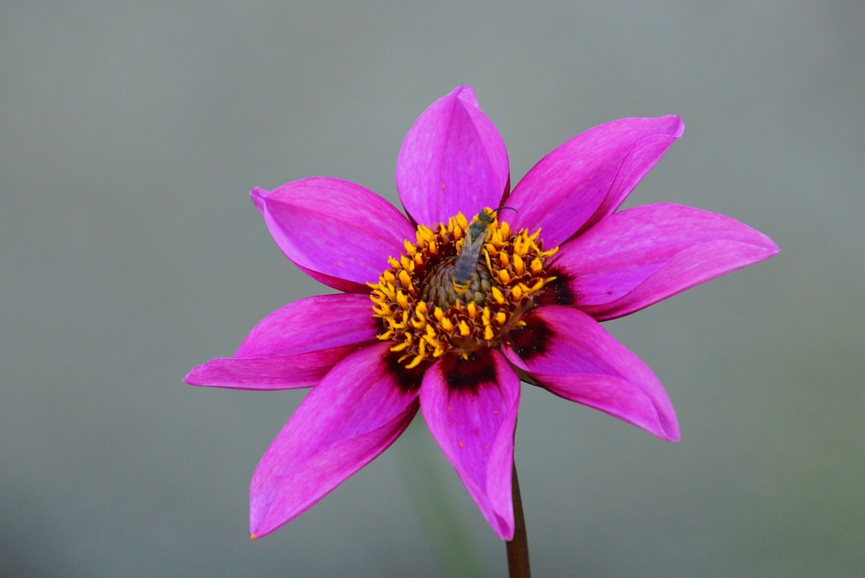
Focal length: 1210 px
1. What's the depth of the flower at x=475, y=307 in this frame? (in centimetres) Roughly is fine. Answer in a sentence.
The flower at x=475, y=307 sits 15 cm from the camera.
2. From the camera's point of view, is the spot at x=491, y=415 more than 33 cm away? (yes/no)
No.
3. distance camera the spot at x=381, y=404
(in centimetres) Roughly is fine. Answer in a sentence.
The distance between the lens and the spot at x=381, y=404 is 15 cm.
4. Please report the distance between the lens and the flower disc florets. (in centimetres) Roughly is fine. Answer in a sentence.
The flower disc florets appears at a camera distance of 15 cm.
